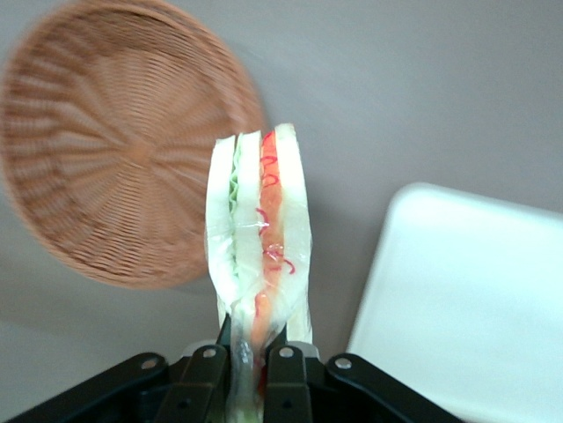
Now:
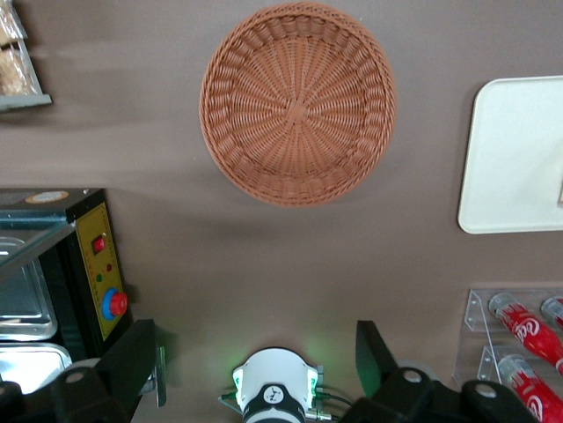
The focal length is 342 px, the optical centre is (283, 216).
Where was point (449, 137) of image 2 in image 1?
[350, 246]
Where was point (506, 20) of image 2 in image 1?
[448, 111]
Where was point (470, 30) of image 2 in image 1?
[399, 109]
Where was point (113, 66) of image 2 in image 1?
out of view
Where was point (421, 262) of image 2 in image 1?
hidden
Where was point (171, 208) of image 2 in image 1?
out of view
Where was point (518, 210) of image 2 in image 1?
[432, 373]
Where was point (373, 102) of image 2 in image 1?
hidden
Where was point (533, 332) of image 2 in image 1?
out of view
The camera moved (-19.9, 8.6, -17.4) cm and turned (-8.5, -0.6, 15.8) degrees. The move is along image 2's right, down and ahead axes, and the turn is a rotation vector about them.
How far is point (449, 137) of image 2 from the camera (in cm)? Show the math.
Match in image 1: (350, 246)
Lens distortion: small
With the camera's turn undone = (350, 246) rotated by (8.5, 0.6, -15.8) degrees = (353, 176)
Disparity in x = 353 − 449 = -96 px
Pixels from centre = 353 − 283 = 70 px
Depth = (focal length × move right − pixels from centre × move ahead) ÷ disparity = (342 × (-19.9) − 70 × (-17.4)) ÷ (-96) = (-6805.8 − (-1218)) ÷ (-96) = -5587.8 ÷ (-96) = 58.2 cm
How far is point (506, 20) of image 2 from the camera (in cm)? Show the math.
Match in image 1: (448, 111)
Lens distortion: small
With the camera's turn undone = (448, 111) rotated by (8.5, 0.6, -15.8) degrees = (419, 6)
Disparity in x = 419 − 506 = -87 px
Pixels from centre = 419 − 283 = 136 px
Depth = (focal length × move right − pixels from centre × move ahead) ÷ disparity = (342 × (-19.9) − 136 × (-17.4)) ÷ (-87) = (-6805.8 − (-2366.4)) ÷ (-87) = -4439.4 ÷ (-87) = 51.0 cm
